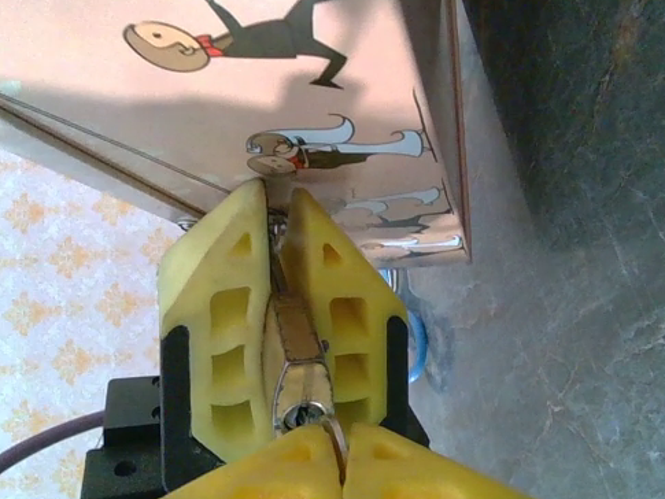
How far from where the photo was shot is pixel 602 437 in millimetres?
193

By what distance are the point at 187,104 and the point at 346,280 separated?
0.053 meters

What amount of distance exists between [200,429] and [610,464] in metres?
0.152

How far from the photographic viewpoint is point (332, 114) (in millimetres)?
101

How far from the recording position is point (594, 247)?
0.611ft

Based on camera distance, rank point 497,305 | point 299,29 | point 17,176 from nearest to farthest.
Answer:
point 299,29
point 497,305
point 17,176

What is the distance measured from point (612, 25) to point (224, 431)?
0.537ft

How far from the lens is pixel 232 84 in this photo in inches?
3.60

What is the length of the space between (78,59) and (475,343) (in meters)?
0.281

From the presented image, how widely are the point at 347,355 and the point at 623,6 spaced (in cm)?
13.3

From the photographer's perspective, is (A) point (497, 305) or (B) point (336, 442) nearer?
(B) point (336, 442)

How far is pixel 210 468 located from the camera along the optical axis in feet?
0.395

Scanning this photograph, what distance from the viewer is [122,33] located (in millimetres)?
78

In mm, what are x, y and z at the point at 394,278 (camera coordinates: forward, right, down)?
(509, 59, 28)

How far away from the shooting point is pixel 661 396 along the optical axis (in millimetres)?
159

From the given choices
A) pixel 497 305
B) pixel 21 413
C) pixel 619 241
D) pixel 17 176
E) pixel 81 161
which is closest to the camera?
pixel 81 161

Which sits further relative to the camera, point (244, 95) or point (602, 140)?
point (602, 140)

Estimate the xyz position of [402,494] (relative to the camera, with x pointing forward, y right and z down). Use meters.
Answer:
(0.070, 0.009, 0.032)

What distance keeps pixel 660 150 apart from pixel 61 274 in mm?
753

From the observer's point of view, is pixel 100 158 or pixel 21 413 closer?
pixel 100 158

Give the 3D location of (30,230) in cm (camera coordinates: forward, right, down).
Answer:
(74.8, -41.8, -2.6)

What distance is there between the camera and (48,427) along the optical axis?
695 millimetres

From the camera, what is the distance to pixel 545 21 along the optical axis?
20.4 cm
